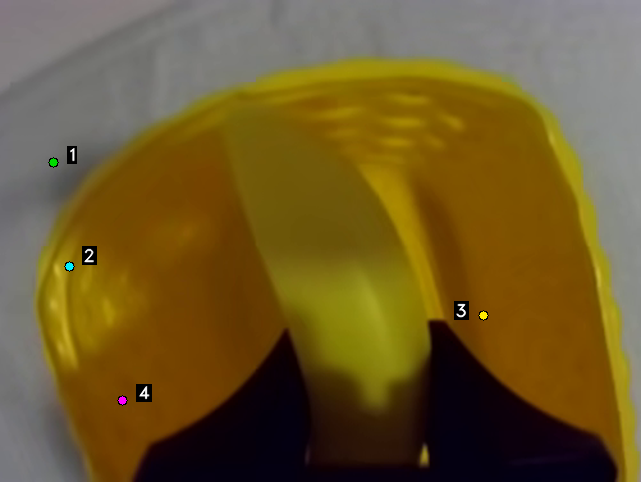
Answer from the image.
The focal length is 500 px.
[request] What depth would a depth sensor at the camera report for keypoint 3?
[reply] 22.1cm
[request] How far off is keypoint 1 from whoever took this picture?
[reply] 27.2cm
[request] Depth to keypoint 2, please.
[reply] 16.2cm
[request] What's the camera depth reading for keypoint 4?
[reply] 18.1cm
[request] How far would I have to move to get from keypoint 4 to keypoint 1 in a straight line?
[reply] 16.8cm
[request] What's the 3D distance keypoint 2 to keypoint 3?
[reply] 17.9cm
